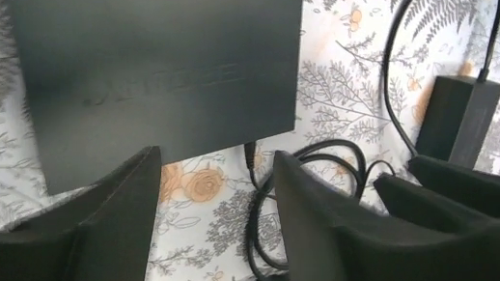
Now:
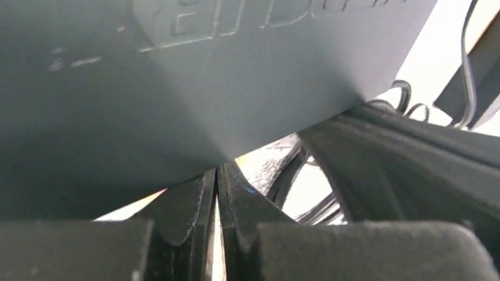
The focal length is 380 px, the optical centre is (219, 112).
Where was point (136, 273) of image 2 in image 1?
on the gripper
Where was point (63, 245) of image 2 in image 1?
on the gripper
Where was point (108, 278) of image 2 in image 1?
on the gripper
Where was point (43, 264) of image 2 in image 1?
on the gripper
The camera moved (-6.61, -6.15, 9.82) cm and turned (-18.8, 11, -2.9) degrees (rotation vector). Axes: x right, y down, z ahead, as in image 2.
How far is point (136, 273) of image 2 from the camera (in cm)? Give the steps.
In image 1: it moves with the camera, so can't triangulate
Estimated depth: about 3.1 cm
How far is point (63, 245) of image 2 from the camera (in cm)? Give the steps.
In image 1: it moves with the camera, so can't triangulate
Estimated depth: about 3.2 cm
